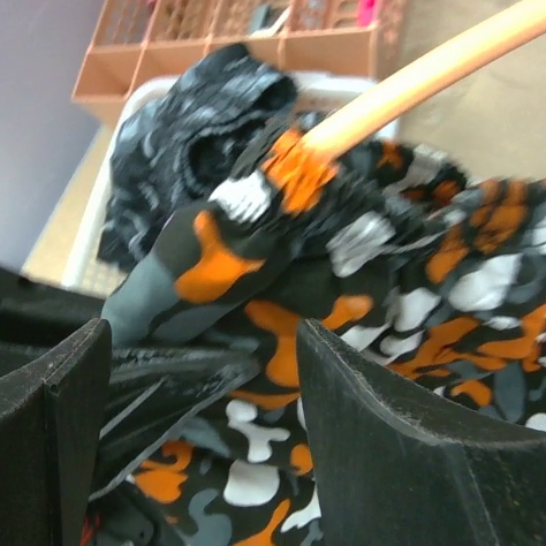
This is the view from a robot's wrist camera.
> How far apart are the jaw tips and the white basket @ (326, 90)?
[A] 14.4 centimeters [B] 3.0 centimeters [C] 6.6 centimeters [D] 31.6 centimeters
D
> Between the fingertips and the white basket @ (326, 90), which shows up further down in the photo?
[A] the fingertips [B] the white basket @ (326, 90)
A
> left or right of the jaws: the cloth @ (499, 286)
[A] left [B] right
B
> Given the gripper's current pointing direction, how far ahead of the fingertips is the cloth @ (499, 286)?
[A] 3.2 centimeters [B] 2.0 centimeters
B
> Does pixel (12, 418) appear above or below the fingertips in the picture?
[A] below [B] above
A
